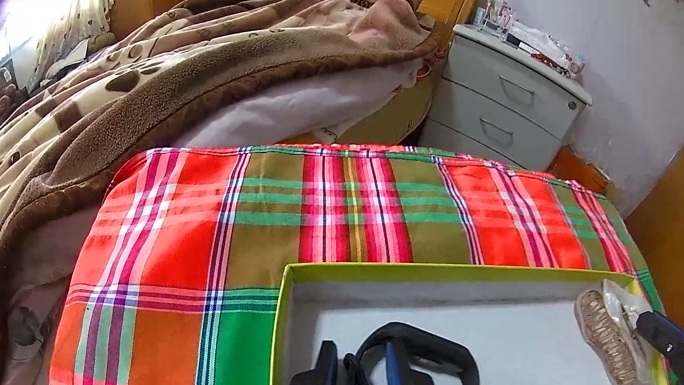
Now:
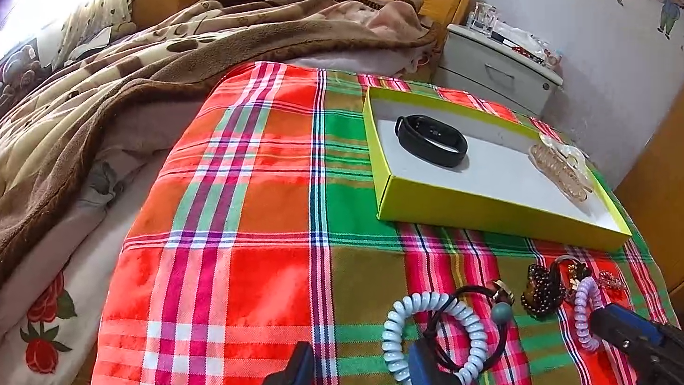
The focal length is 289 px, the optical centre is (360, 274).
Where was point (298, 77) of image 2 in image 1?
[198, 185]
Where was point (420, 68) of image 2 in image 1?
[420, 80]
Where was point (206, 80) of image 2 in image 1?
[110, 165]
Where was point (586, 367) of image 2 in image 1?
out of view
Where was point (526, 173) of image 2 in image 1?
[567, 369]
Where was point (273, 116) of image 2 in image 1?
[139, 332]
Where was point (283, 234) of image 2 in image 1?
out of view
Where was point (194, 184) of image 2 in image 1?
out of view
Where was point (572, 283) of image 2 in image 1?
out of view
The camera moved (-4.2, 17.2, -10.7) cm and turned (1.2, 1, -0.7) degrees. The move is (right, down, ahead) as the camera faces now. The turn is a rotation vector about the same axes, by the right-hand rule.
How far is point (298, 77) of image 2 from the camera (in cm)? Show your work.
Same point in image 1: (198, 185)
Lens distortion: too large to triangulate
Depth by eye ≈ 27.7 cm
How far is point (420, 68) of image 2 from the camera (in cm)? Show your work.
Same point in image 1: (420, 80)
Lens distortion: too large to triangulate
Depth by eye ≈ 75.1 cm
